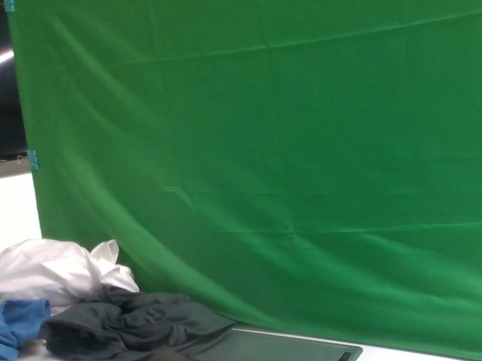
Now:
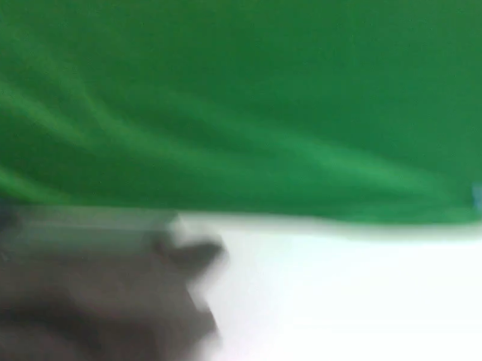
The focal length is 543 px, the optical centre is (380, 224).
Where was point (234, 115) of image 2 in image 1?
[417, 259]
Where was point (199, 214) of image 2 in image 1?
[378, 344]
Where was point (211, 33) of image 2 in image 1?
[404, 190]
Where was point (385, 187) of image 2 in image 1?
out of view
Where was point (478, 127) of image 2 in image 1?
out of view
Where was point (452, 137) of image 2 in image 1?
out of view
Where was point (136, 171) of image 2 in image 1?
[329, 301]
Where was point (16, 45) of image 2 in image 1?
[248, 193]
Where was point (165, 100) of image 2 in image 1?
[359, 243]
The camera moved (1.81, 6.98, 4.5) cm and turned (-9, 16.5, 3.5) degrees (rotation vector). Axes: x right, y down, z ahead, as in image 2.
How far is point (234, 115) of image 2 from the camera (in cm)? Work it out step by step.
Match in image 1: (417, 259)
Lens distortion: small
Corrected for the turn = (417, 259) rotated by (9, -16.5, -3.5) degrees = (258, 175)
Shift in y = 175 - 115 = 60 px
Pixels from centre = 175 - 224 = -49 px
Depth = (focal length × move down - pixels from centre × move ahead) / shift = (543 × 6.98 - (-49) × 4.5) / 60 = (3790.14 - (-220.5)) / 60 = 4010.64 / 60 = 66.8 cm
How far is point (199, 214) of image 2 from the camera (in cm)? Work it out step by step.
Match in image 1: (378, 344)
Lens distortion: small
Corrected for the turn = (378, 344) rotated by (9, -16.5, -3.5) degrees = (224, 264)
Shift in y = 264 - 214 = 50 px
Pixels from centre = 264 - 224 = 40 px
Depth = (focal length × move down - pixels from centre × move ahead) / shift = (543 × 6.98 - 40 × 4.5) / 50 = (3790.14 - 180) / 50 = 3610.14 / 50 = 72.2 cm
